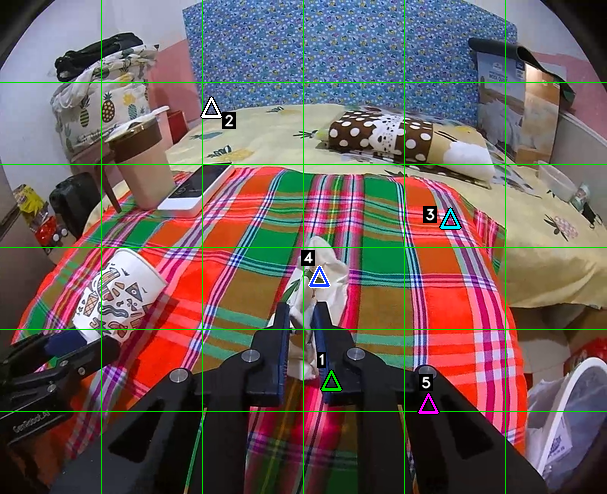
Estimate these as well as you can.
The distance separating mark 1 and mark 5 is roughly 1.3 in.
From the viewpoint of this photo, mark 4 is 5.4 in away.
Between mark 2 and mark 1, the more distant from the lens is mark 2.
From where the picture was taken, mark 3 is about 9.1 in away.
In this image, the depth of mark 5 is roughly 2.0 in.
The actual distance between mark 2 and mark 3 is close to 55.8 in.
